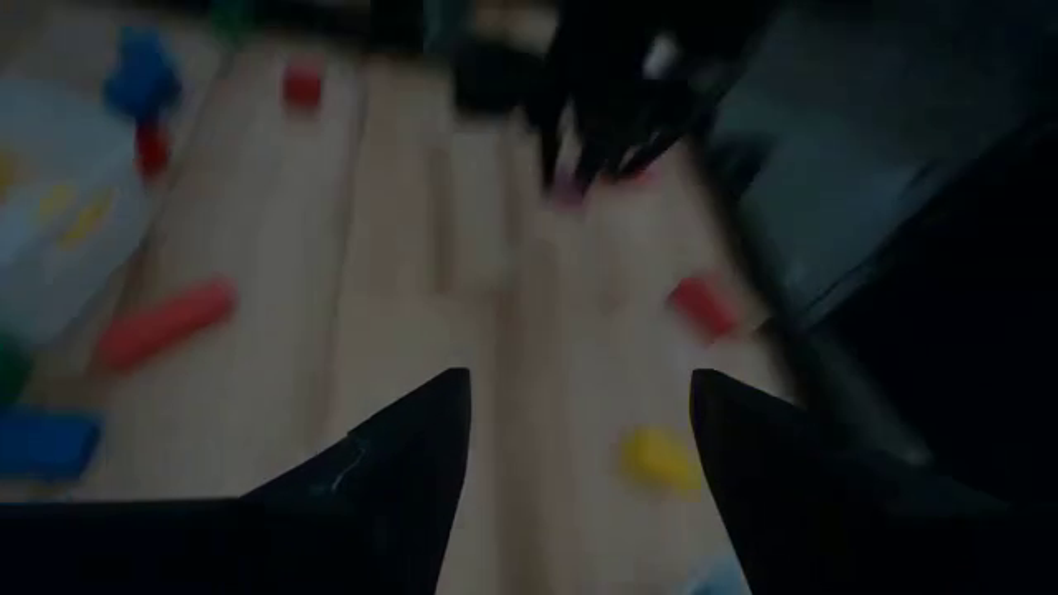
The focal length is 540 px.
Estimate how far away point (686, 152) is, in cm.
66.7
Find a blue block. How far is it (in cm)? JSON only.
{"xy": [50, 440], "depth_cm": 28.1}
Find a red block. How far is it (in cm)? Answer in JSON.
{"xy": [141, 333], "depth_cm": 32.9}
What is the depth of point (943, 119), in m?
3.36
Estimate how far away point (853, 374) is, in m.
1.78
